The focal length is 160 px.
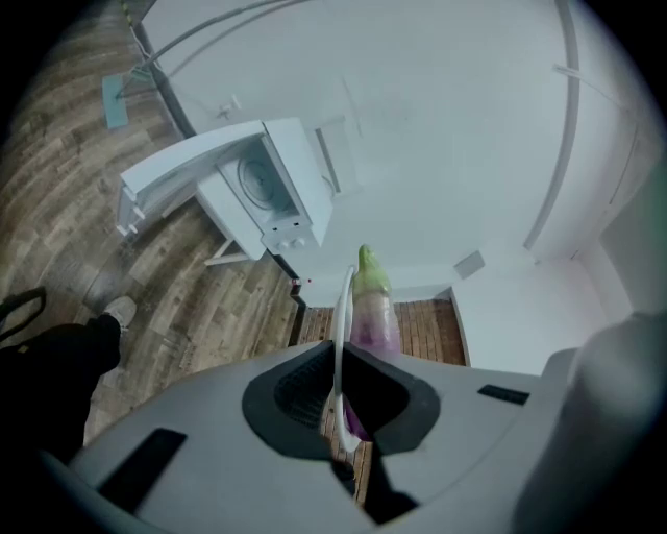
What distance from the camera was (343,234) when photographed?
1.000 m

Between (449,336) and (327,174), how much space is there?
4.415 ft

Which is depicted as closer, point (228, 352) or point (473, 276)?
point (228, 352)

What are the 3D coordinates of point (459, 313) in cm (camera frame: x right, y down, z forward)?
(88.7, 34.2, 92.5)

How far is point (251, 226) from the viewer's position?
0.581 metres

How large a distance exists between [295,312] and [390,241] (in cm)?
110.1

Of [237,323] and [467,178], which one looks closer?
[467,178]

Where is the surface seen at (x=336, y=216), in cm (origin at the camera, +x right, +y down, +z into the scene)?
(0.9, -29.1, 90.3)

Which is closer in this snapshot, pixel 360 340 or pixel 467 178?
pixel 360 340

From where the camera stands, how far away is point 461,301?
37.70 inches

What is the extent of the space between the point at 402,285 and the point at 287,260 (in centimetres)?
94.4

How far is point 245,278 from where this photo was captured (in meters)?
0.997

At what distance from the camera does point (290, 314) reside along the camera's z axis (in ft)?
4.643

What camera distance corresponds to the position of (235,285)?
911mm

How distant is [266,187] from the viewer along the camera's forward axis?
0.601 metres

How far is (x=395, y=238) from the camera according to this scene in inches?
38.33

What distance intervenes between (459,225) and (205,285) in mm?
1535

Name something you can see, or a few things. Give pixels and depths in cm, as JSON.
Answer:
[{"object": "eggplant", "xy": [372, 307], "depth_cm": 11.1}]
